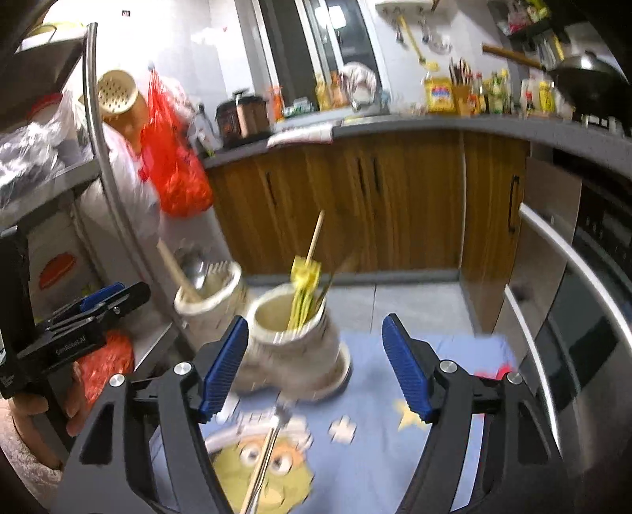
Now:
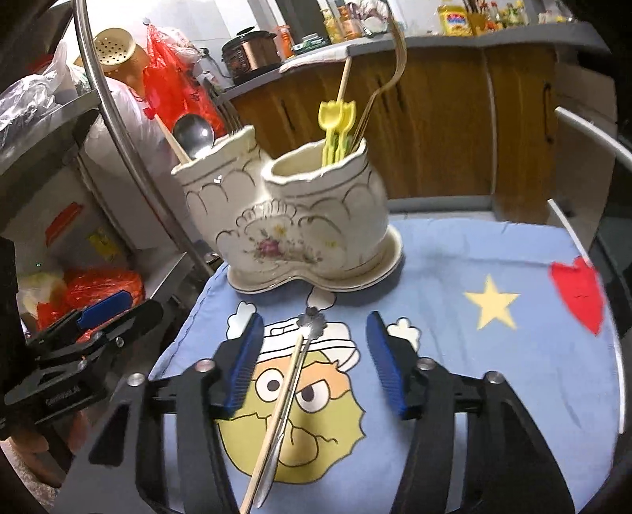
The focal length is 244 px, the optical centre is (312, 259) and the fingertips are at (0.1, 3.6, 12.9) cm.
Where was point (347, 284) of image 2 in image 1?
[305, 393]
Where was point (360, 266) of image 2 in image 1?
[315, 383]
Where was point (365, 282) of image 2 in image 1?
[319, 392]
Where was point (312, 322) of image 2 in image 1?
[280, 414]
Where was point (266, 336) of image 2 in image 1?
[247, 422]
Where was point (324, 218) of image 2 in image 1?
[291, 361]
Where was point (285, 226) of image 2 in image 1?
[263, 360]
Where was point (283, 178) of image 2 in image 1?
[262, 331]
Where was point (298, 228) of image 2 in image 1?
[272, 362]
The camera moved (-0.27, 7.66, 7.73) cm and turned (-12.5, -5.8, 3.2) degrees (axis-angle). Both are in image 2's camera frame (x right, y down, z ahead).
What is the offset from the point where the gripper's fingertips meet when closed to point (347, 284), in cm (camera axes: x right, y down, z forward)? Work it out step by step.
Match in image 1: (305, 393)
Lens distortion: too large to triangulate
Estimated depth ≈ 19.7 cm
Right of the camera = (x - centre x) · depth / focal length = (347 - 312) · 19.7 / 244 = 2.8 cm
Down from the camera = (y - centre y) · depth / focal length = (284 - 259) · 19.7 / 244 = 2.0 cm
From the fingertips = (right, down, depth) - fingertips = (2.8, 2.0, 19.7) - (0.1, 3.6, 12.9) = (2.7, -1.6, 6.8) cm
Between the fingers? no
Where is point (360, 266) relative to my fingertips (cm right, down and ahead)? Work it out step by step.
Match in image 1: (315, 383)
Lens distortion: too large to triangulate
Estimated depth ≈ 19.4 cm
Right of the camera = (x - centre x) · depth / focal length = (360 - 312) · 19.4 / 244 = 3.8 cm
Down from the camera = (y - centre y) · depth / focal length = (266 - 259) · 19.4 / 244 = 0.6 cm
From the fingertips = (right, down, depth) - fingertips = (3.8, 0.6, 19.4) - (0.1, 3.6, 12.9) = (3.7, -3.0, 6.5) cm
Between the fingers? no
